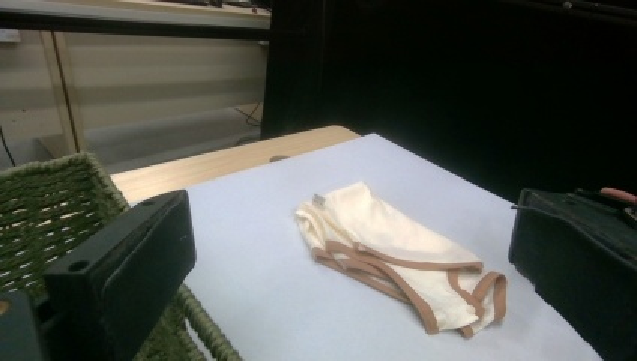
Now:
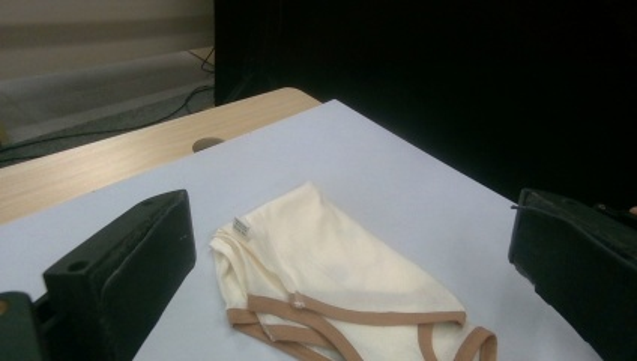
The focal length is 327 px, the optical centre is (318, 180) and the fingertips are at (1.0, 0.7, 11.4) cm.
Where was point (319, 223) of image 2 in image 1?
[369, 207]
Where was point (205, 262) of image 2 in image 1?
[290, 224]
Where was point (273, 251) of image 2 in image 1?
[339, 220]
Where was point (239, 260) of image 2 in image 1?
[317, 222]
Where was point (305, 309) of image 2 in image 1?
[366, 252]
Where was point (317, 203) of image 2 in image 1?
[368, 194]
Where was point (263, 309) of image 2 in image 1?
[336, 249]
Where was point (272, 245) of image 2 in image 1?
[338, 217]
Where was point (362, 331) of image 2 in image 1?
[407, 270]
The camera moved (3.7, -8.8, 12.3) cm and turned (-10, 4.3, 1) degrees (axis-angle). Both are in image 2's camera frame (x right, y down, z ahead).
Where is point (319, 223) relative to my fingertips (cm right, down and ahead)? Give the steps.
Match in image 1: (369, 207)
Lens distortion: small
Without the rotation = (369, 207) rotated by (10, -4.3, -1) degrees = (344, 149)
Disparity in y = 149 - 223 = -74 px
Pixels from centre = 149 - 180 = -31 px
Depth = (focal length * move down - pixels from centre * move ahead) / disparity = (327 * (-8.8) - (-31) * 12.3) / (-74) = (-2877.6 - (-381.3)) / (-74) = -2496.3 / (-74) = 33.7 cm
Right of the camera = (x - centre x) * depth / focal length = (319 - 318) * 33.7 / 327 = 0.1 cm
Down from the camera = (y - centre y) * depth / focal length = (223 - 180) * 33.7 / 327 = 4.4 cm
Offset = (right, down, depth) - fingertips = (0.1, 4.4, 33.7) - (1.0, 0.7, 11.4) = (-0.9, 3.7, 22.3) cm
Is that point where the fingertips would close? no
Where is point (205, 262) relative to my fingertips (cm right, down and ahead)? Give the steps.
Match in image 1: (290, 224)
Lens distortion: small
Without the rotation = (290, 224) rotated by (10, -4.3, -1) degrees = (266, 167)
Disparity in y = 167 - 262 = -95 px
Pixels from centre = 167 - 180 = -13 px
Depth = (focal length * move down - pixels from centre * move ahead) / disparity = (327 * (-8.8) - (-13) * 12.3) / (-95) = (-2877.6 - (-159.9)) / (-95) = -2717.7 / (-95) = 28.6 cm
Right of the camera = (x - centre x) * depth / focal length = (205 - 318) * 28.6 / 327 = -9.9 cm
Down from the camera = (y - centre y) * depth / focal length = (262 - 180) * 28.6 / 327 = 7.2 cm
Offset = (right, down, depth) - fingertips = (-9.9, 7.2, 28.6) - (1.0, 0.7, 11.4) = (-10.9, 6.5, 17.2) cm
Is that point where the fingertips would close? no
